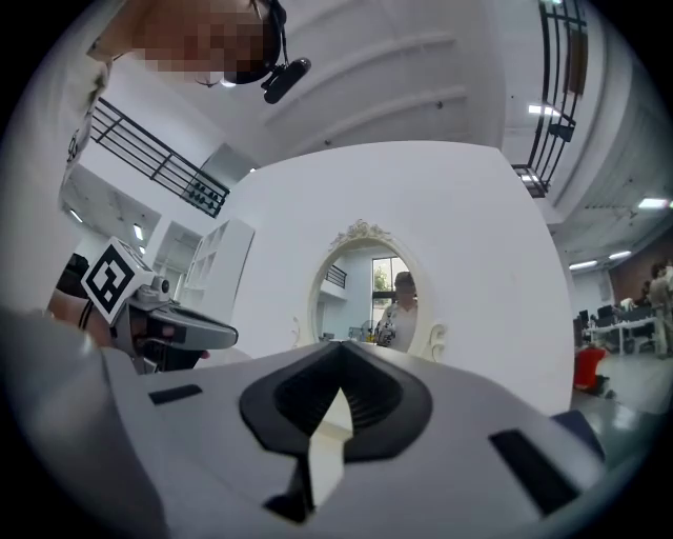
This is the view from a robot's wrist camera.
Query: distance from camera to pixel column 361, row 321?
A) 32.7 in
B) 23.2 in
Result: B) 23.2 in
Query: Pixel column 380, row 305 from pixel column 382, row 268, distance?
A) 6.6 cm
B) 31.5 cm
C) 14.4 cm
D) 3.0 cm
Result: C) 14.4 cm
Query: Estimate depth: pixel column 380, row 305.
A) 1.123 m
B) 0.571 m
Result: B) 0.571 m
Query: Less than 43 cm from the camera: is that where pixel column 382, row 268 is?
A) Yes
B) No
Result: B) No
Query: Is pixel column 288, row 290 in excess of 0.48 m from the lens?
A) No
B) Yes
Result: B) Yes
